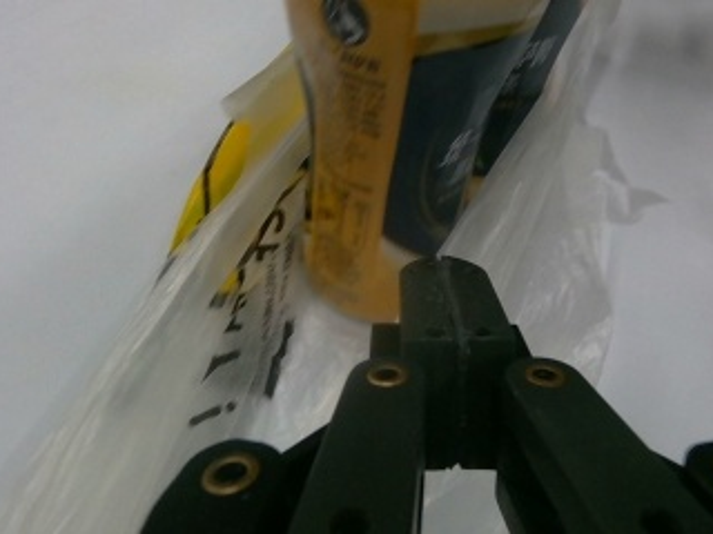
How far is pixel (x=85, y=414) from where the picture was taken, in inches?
6.2 inches
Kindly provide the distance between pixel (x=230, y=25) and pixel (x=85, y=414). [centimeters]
24.1 centimeters
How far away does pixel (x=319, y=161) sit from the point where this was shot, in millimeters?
132 millimeters
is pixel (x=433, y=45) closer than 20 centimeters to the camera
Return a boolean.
true
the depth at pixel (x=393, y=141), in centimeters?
11.2 centimeters
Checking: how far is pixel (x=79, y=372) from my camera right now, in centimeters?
17.0 centimeters
